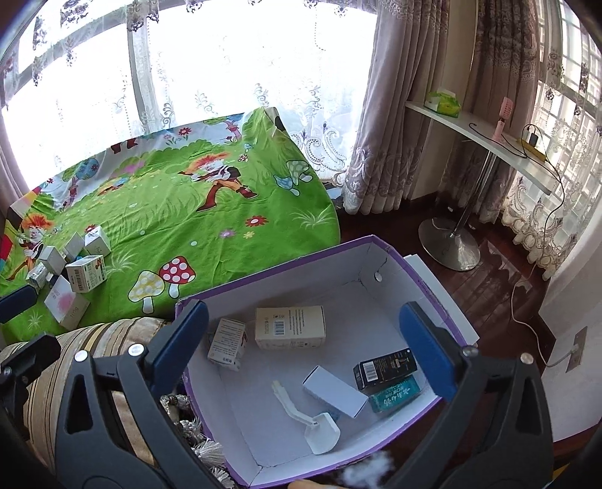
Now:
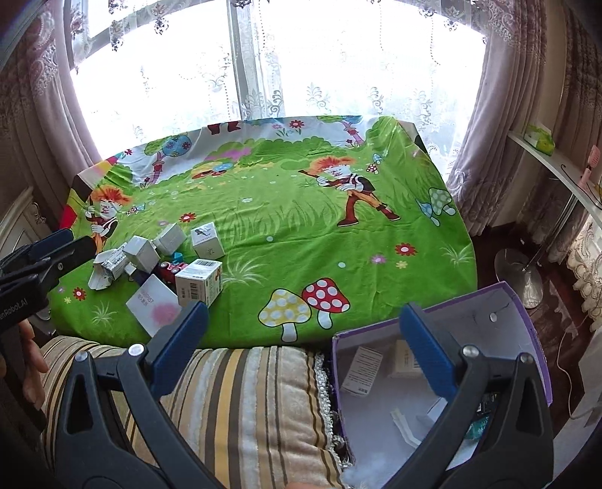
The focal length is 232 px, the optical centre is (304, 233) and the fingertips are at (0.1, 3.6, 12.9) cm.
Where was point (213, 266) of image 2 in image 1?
[94, 258]
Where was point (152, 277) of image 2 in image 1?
[60, 277]
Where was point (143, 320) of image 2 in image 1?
[55, 312]
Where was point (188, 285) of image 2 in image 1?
[74, 272]
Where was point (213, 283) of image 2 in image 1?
[93, 270]
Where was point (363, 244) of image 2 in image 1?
[216, 223]
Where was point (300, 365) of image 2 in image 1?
[149, 328]
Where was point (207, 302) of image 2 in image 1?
[87, 285]
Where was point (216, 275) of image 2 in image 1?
[96, 265]
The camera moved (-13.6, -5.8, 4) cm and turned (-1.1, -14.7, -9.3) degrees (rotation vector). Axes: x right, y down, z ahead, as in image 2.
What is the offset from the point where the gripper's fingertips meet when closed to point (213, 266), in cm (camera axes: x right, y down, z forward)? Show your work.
Match in image 1: (94, 258)
Lens distortion: too large to triangulate
Depth by eye ≈ 28.0 cm
Right of the camera ≈ -11.7 cm
Down from the camera ≈ 4.3 cm
Offset = (right, down, depth) - fingertips = (-11.7, 4.3, 28.0) - (0.1, 3.6, 12.9) = (-11.8, 0.7, 15.1) cm
If I closed now, would that point be between the fingertips? no
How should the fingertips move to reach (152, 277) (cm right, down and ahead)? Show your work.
Match in image 1: (60, 277)
Lens distortion: too large to triangulate
Depth by eye ≈ 27.8 cm
Right of the camera ≈ -22.0 cm
Down from the camera ≈ 6.4 cm
Offset = (right, down, depth) - fingertips = (-22.0, 6.4, 27.8) - (0.1, 3.6, 12.9) = (-22.1, 2.8, 14.9) cm
If I closed now, would that point be between the fingertips? no
